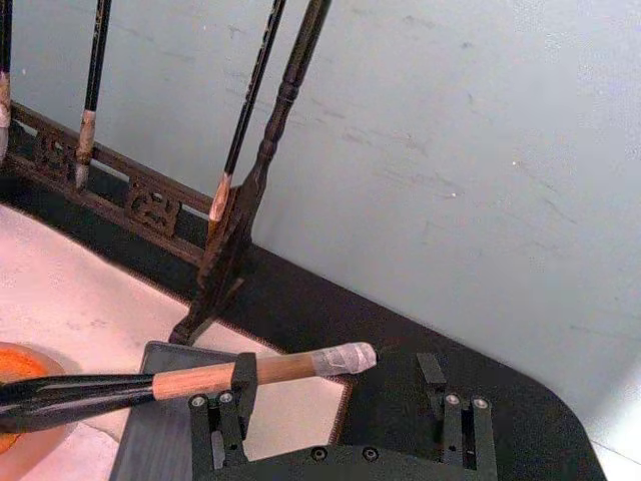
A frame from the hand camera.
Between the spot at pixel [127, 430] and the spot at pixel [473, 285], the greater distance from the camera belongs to the spot at pixel [473, 285].
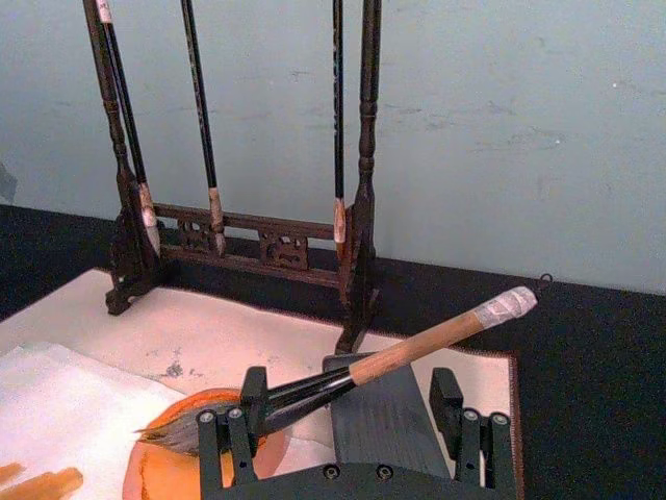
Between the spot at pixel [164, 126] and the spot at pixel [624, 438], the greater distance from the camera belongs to the spot at pixel [164, 126].
